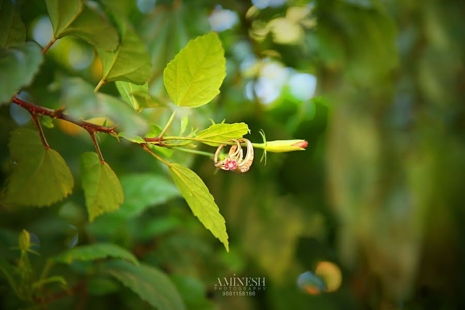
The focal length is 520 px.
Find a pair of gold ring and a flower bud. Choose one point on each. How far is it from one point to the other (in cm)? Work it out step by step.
Pair of gold ring: at (236, 156), depth ~ 33.4 cm
Flower bud: at (286, 145), depth ~ 33.2 cm
Gap in the image plane ~ 3.2 cm
Depth gap = 33.4 - 33.2 = 0.2 cm
Distance = sqrt(gap in the image plane**2 + depth gap**2) = sqrt(3.2**2 + 0.2**2) = 3.2 cm
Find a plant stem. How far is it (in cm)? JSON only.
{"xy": [208, 141], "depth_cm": 33.3}
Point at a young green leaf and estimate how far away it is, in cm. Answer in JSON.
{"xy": [200, 200], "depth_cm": 35.0}
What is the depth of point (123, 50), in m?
0.35
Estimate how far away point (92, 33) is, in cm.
34.5
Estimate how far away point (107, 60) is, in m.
0.36
